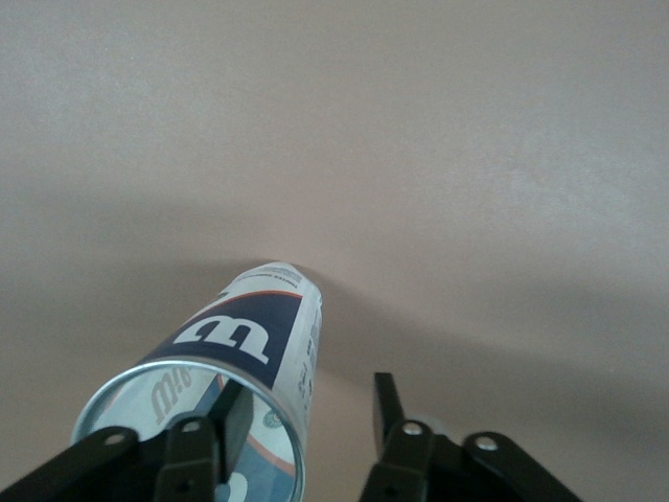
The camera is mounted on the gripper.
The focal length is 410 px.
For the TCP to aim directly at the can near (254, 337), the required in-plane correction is 23 mm to the left and 30 mm up.
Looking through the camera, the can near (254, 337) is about 162 mm away.
